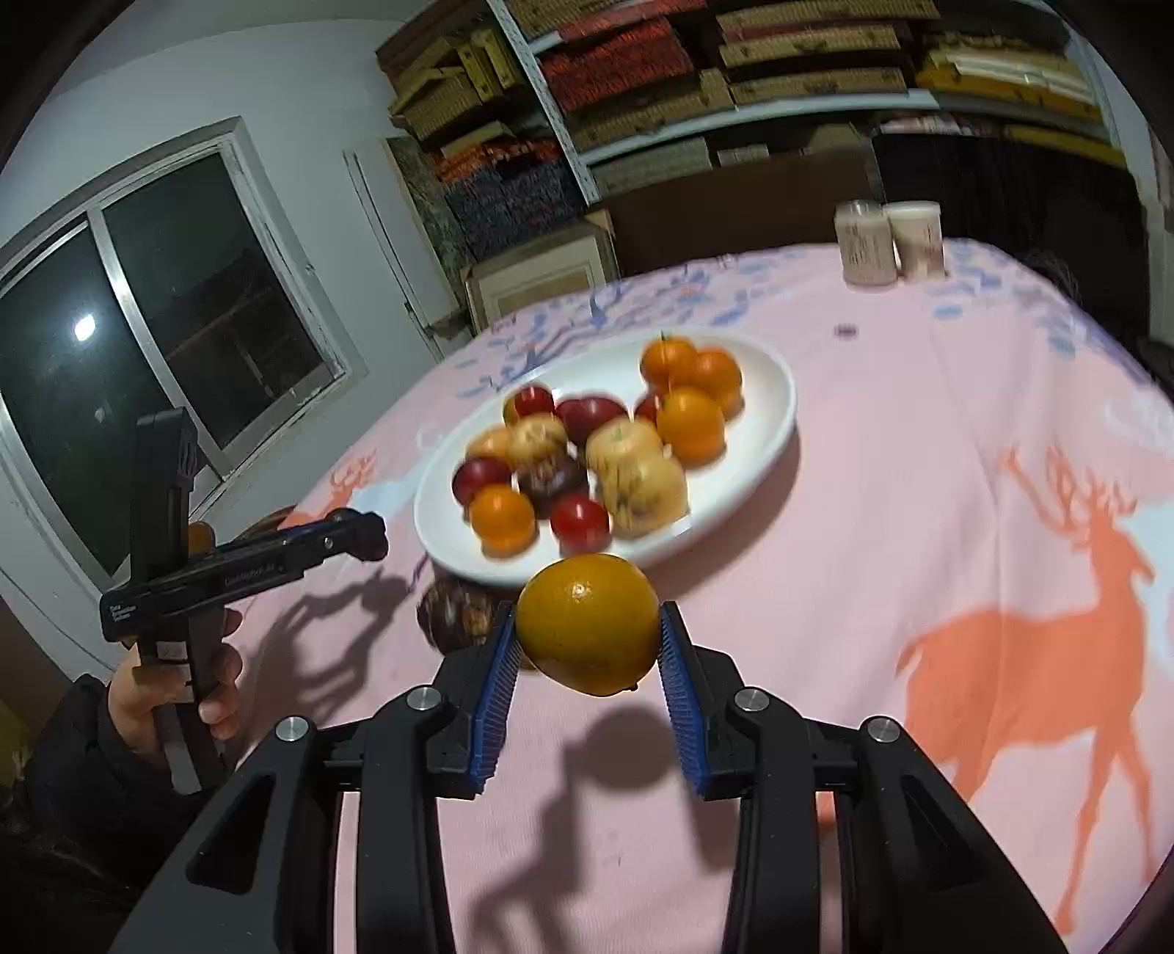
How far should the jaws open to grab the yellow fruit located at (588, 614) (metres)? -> 0.036 meters.
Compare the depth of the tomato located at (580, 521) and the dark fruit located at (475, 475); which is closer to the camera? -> The tomato.
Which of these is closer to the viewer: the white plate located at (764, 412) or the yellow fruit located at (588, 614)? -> The yellow fruit.
